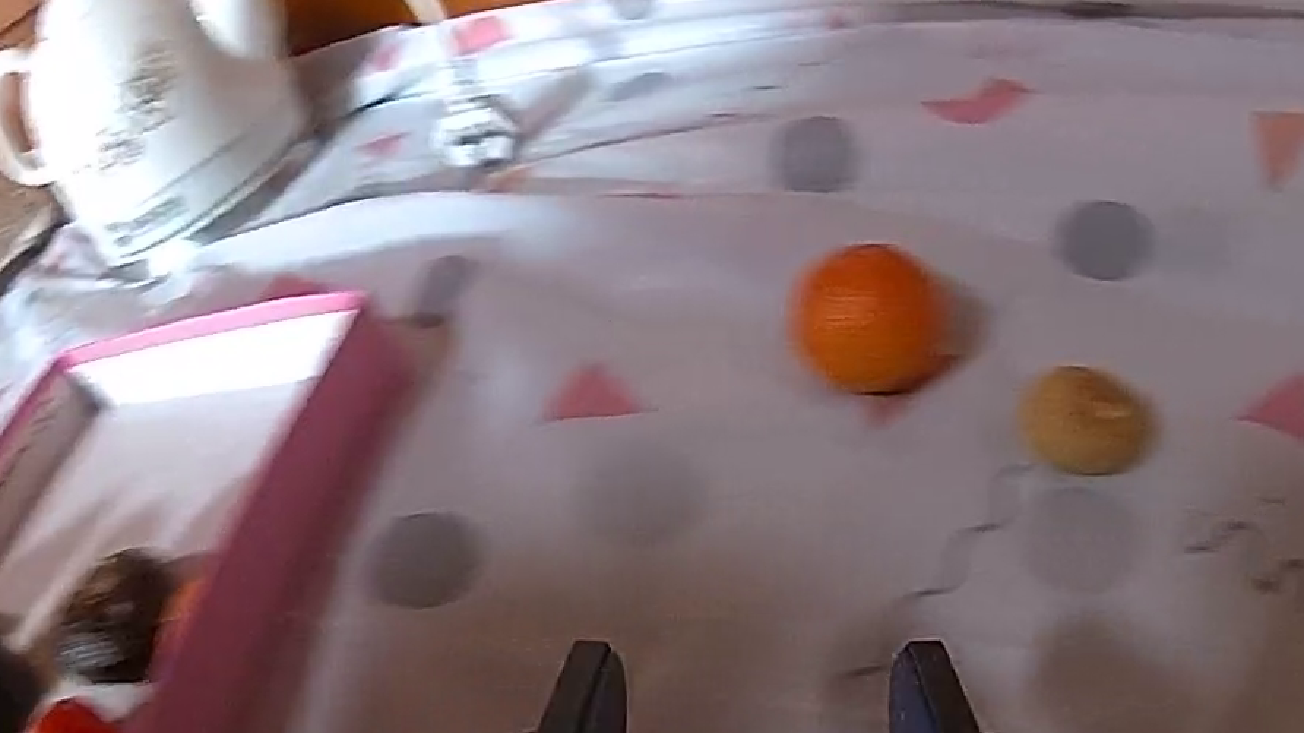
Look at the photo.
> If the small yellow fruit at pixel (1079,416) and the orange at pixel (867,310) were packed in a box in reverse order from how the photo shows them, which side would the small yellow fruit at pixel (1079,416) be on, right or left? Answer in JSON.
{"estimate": "left"}
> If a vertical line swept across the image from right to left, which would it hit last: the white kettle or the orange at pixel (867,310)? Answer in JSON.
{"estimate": "the white kettle"}
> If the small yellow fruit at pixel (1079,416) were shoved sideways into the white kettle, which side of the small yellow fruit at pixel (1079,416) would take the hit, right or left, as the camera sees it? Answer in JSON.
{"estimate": "left"}
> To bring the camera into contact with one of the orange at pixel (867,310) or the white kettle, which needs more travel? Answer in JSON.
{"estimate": "the white kettle"}
